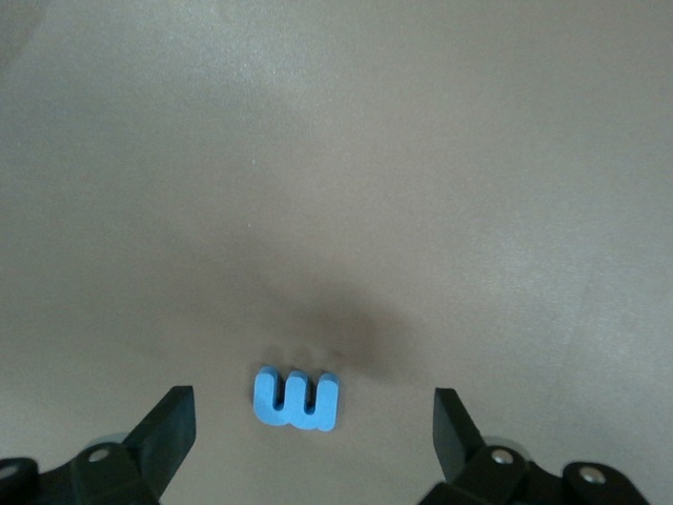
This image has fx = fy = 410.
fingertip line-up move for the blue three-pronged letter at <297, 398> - 8mm left and 1mm up
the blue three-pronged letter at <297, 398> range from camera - 174mm
